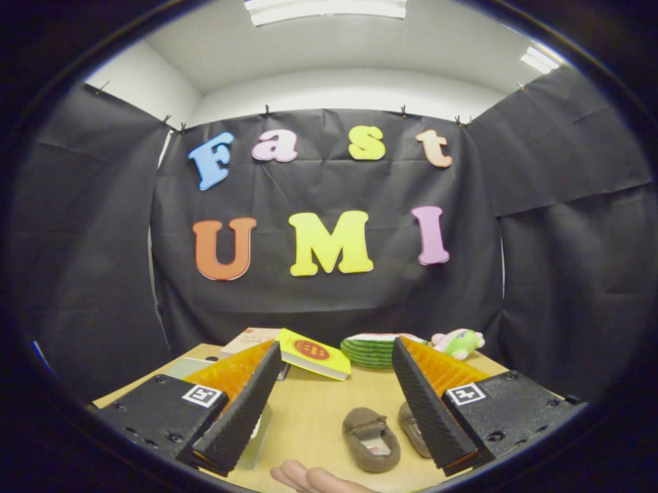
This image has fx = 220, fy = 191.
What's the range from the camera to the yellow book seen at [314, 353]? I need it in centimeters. about 61.5 cm
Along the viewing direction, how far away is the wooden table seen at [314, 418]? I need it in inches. about 14.7 in
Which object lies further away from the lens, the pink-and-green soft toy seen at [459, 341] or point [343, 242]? point [343, 242]
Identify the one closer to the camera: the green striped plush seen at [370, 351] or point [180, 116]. the green striped plush seen at [370, 351]
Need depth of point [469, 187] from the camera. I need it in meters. about 0.970 m
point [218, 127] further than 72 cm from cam yes
